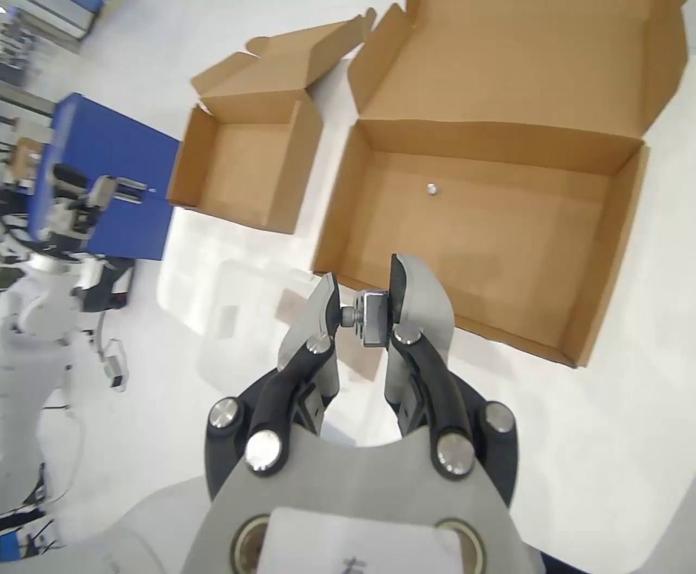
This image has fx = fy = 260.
Give me the difference in range between the spot at pixel <403, 197> and the spot at pixel <448, 91>, the first being farther. I need it in mm. Leave out the unit.
65

Give me the difference in range between the spot at pixel <156, 483> and the spot at pixel <558, 314>, the first being farther. I need it in mm. Leave out the unit.
1328

Give me the difference in range between the spot at pixel <128, 425> and the spot at pixel <382, 147>, the first being farther. I need it in mm. Leave out the unit.
1442

How much distance lies between the spot at pixel <403, 197> and the spot at pixel <558, 314>, point to point (mm)? Leave out the unit.
238

